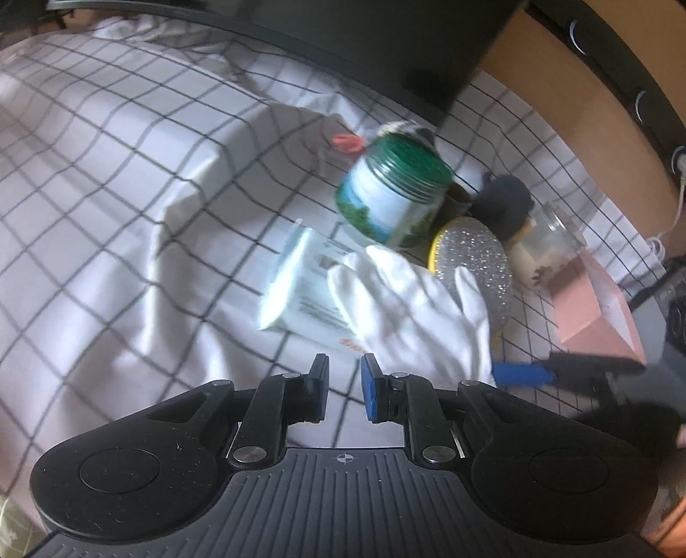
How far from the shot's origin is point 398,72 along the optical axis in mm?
277

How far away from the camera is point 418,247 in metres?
0.302

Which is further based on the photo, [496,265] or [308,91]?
[308,91]

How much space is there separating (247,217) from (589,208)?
0.529 m

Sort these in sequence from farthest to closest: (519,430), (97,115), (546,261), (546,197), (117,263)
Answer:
1. (546,197)
2. (546,261)
3. (97,115)
4. (117,263)
5. (519,430)

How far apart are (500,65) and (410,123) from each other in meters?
0.261

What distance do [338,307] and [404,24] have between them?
0.286 metres

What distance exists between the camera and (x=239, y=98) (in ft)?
0.804

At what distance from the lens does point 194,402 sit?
76 millimetres

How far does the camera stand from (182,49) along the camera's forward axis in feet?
1.015

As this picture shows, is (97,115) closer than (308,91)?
Yes

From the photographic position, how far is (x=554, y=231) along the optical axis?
0.302m

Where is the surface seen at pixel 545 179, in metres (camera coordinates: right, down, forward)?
(0.307, -0.158, 0.403)

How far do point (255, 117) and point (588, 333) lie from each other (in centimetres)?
43.4

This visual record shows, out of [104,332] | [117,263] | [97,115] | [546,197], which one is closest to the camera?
[104,332]

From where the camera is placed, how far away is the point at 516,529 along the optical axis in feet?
0.115

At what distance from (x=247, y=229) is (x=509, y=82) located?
1.339 ft

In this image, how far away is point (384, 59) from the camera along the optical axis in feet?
0.890

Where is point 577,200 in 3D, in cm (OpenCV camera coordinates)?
(37.4, -13.2, 40.4)

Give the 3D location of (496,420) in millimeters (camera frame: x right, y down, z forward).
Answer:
(38, 34, 67)

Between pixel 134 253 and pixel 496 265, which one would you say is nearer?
pixel 134 253

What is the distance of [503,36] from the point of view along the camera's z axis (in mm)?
303

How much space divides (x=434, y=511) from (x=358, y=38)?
0.364 meters
